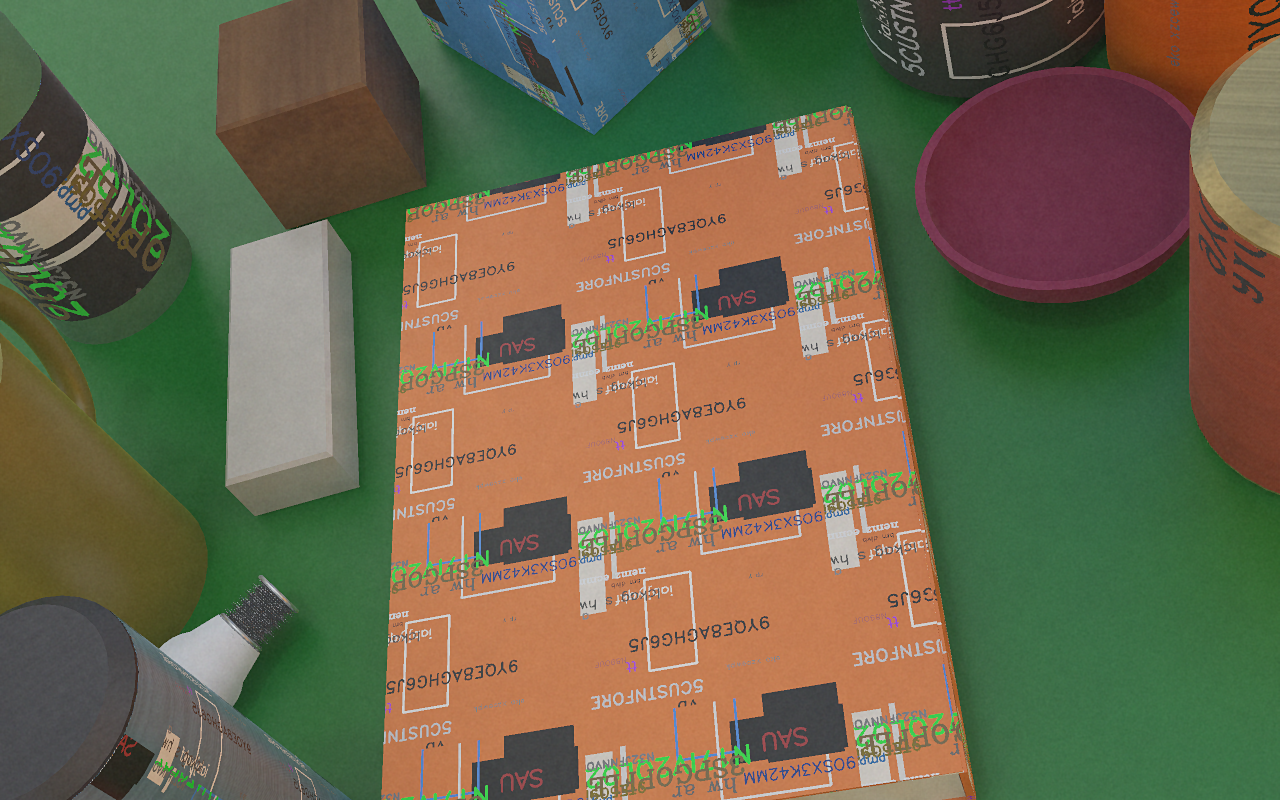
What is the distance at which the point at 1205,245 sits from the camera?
36.7 centimetres

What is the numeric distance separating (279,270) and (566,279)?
108 millimetres

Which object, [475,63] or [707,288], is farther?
[475,63]

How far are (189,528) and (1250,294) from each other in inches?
12.83

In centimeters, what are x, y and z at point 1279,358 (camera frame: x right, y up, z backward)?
(14.9, 1.0, -37.0)

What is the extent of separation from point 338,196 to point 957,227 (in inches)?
8.84

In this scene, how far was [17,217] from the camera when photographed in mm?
523

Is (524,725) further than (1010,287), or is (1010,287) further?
(1010,287)

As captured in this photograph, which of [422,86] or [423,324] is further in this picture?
[422,86]

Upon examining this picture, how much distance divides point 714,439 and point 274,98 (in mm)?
205

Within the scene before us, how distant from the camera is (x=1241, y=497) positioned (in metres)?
0.426

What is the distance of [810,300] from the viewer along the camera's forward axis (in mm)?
471

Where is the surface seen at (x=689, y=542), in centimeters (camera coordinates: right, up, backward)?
(1.4, -3.9, -43.8)

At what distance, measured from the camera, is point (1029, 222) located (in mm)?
489

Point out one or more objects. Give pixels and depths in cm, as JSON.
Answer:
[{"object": "block", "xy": [291, 370], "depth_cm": 51.7}, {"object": "book", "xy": [663, 491], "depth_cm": 45.0}]

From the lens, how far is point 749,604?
1.387 feet

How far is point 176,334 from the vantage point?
573 millimetres

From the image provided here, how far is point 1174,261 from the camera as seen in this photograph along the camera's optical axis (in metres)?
0.472
